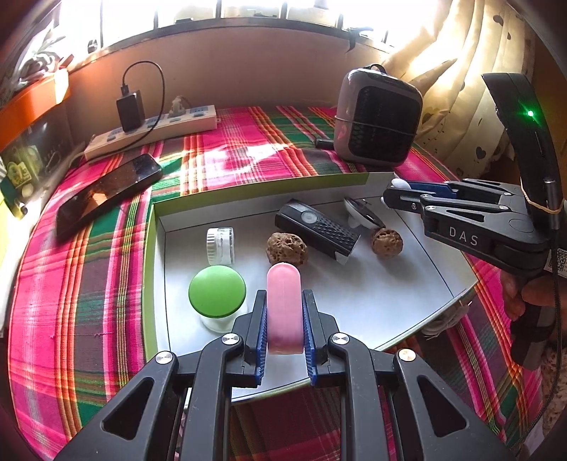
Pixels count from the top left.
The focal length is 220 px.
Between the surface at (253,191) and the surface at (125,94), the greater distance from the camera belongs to the surface at (125,94).
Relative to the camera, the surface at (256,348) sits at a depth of 7.6 centimeters.
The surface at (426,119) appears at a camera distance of 46.0 centimeters.
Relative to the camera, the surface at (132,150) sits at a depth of 27.7 centimeters.
